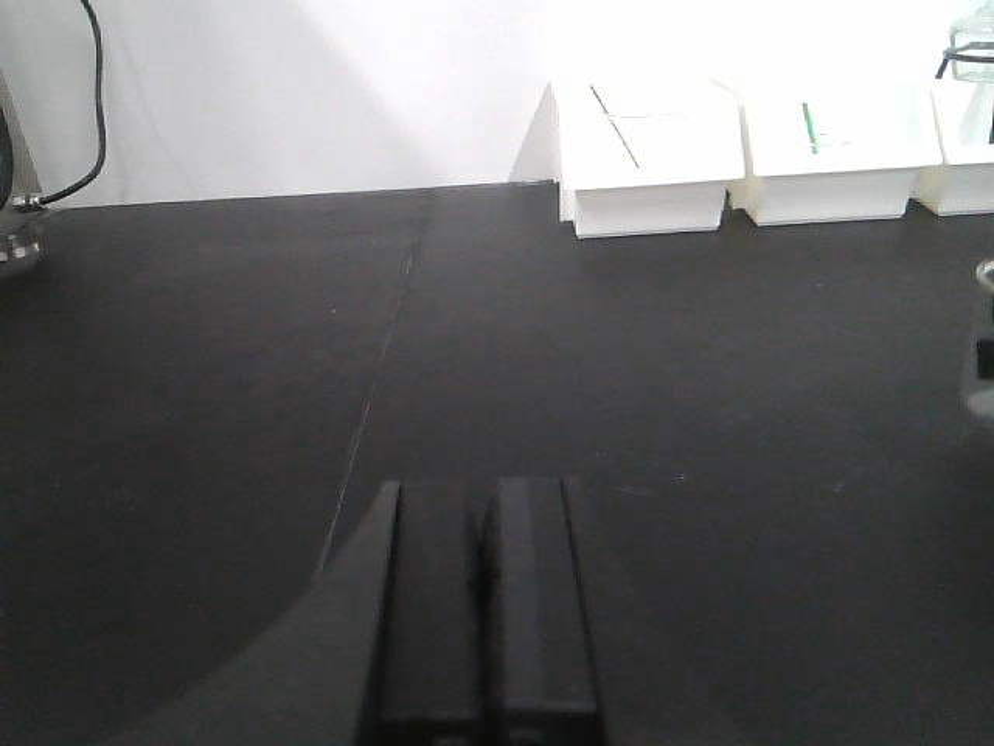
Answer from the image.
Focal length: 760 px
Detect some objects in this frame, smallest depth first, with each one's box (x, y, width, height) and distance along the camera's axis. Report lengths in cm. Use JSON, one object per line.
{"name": "white storage bin", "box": [730, 84, 211, 141], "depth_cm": 65.6}
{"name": "white storage bin", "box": [915, 79, 79, 137], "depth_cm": 66.3}

